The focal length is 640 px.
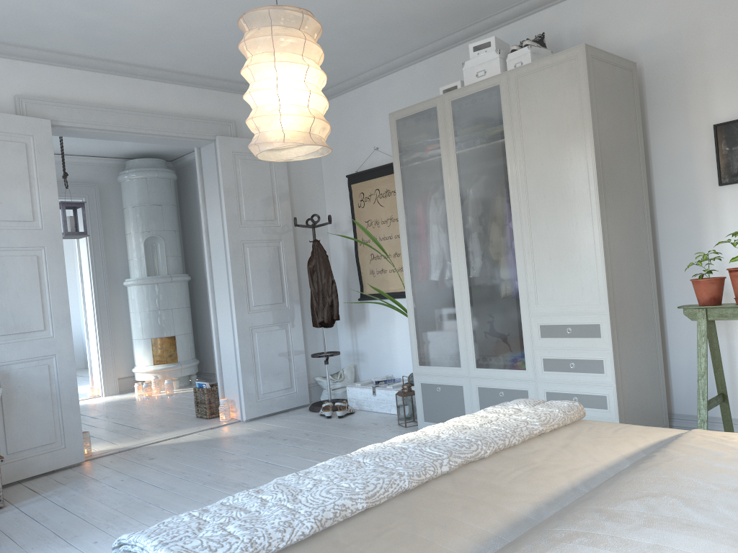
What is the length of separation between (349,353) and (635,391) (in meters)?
2.97

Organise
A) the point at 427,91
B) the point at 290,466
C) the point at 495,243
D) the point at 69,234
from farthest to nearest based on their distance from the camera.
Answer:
the point at 495,243 > the point at 69,234 > the point at 427,91 > the point at 290,466

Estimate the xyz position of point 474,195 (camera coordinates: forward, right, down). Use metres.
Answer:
(6.69, 1.11, -0.97)

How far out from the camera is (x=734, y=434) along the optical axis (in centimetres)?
168

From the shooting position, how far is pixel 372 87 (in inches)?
215

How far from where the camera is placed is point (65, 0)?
12.0 ft

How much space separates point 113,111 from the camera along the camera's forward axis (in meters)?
4.65

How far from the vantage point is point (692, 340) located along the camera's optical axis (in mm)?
3741

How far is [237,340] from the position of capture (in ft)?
17.1

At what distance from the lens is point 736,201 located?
3519 millimetres

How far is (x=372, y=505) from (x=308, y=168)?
4.82 meters

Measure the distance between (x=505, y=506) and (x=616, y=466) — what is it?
15.5 inches

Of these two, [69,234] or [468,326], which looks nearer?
[468,326]

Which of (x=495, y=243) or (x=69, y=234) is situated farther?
(x=495, y=243)

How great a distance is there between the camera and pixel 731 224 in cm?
354

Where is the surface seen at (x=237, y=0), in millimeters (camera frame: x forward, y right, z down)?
(3850, -792, -1736)

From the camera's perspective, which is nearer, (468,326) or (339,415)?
(468,326)

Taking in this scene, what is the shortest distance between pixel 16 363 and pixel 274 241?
2227 mm

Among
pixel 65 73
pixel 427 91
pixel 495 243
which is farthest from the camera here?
pixel 495 243

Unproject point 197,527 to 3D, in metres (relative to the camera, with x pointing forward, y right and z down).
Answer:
(1.30, -0.35, 0.49)

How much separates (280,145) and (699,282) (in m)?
2.19

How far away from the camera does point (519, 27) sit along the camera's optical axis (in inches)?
173

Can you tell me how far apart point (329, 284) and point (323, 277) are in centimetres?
8
